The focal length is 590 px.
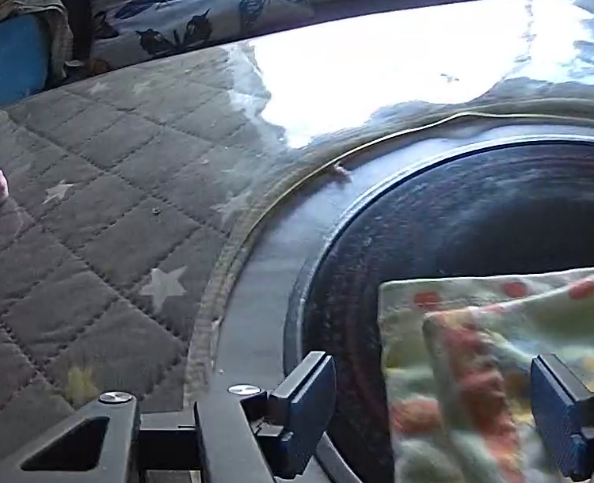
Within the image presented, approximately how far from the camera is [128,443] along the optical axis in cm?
8.4

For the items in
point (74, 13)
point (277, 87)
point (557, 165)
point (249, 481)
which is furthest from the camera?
point (74, 13)

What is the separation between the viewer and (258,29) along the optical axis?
1431 mm

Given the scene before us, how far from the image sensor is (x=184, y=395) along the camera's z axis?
0.714ft

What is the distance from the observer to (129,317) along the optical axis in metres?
0.257

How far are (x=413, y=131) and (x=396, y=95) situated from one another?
46 millimetres

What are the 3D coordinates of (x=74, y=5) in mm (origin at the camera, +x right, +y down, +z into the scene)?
(-712, -691, 1603)

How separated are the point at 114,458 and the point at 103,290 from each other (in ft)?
0.679

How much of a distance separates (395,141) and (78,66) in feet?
4.596

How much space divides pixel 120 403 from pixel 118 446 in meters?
0.016

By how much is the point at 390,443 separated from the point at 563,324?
0.071 meters

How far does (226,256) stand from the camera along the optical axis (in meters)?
0.274

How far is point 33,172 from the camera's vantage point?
15.18 inches

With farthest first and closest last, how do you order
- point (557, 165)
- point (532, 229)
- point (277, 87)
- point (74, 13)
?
1. point (74, 13)
2. point (277, 87)
3. point (557, 165)
4. point (532, 229)

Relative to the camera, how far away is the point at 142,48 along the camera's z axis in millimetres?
1412

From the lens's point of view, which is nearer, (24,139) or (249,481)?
(249,481)

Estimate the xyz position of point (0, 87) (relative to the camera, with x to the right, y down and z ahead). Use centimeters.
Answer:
(-69.4, -33.1, 118.4)

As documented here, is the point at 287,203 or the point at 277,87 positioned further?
the point at 277,87

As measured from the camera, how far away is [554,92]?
1.075 feet

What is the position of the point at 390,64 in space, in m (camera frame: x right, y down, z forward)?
(0.063, -0.124, 0.395)

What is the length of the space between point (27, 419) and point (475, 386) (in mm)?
181

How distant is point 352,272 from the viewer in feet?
0.829

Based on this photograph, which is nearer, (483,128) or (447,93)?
(483,128)
